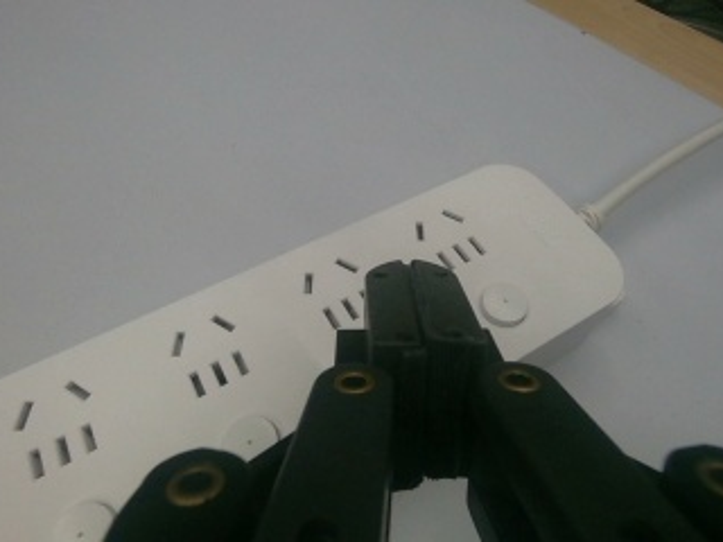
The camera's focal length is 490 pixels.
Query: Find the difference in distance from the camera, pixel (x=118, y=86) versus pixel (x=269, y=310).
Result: 4.0 inches
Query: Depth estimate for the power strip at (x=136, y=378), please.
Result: 5.3 inches
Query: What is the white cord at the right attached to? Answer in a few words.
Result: The end of the power strip
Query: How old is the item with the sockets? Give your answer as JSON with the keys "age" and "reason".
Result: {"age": null, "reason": "The photo can't show how old it is."}
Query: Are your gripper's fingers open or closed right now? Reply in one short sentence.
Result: My gripper is closed, with its fingertips together.
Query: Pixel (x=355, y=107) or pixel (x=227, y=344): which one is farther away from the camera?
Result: pixel (x=355, y=107)
